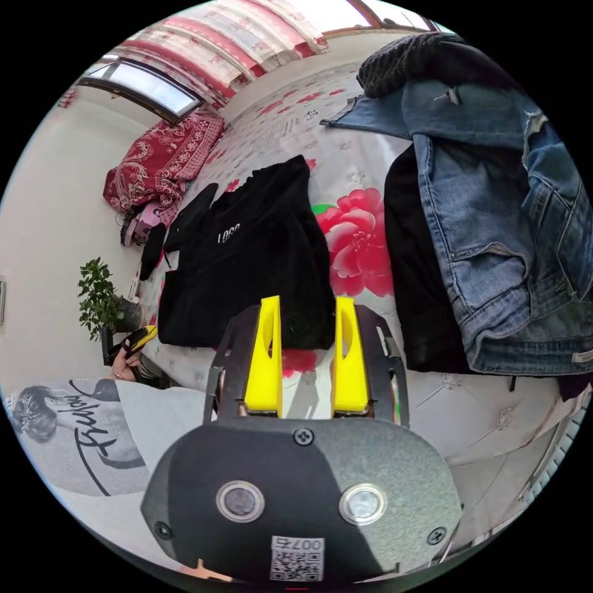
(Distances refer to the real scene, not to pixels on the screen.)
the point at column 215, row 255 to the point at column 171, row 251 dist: 19.2 inches
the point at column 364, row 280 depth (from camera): 9.0 inches
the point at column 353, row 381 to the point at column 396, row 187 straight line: 11.4 inches
